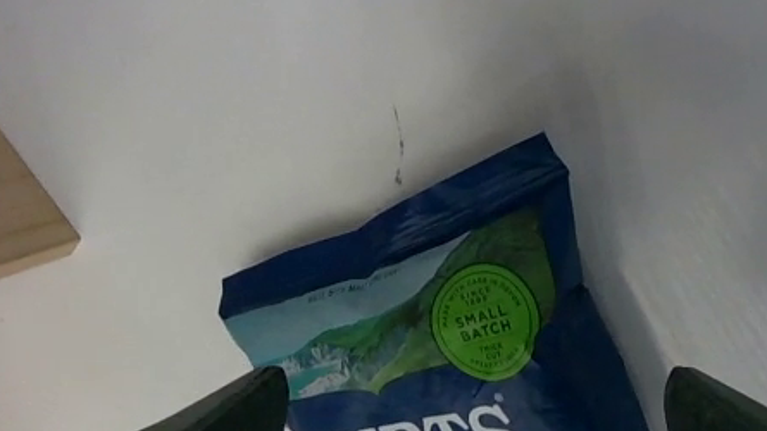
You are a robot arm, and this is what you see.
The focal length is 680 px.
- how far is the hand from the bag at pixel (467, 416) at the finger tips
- about 3.8 centimetres
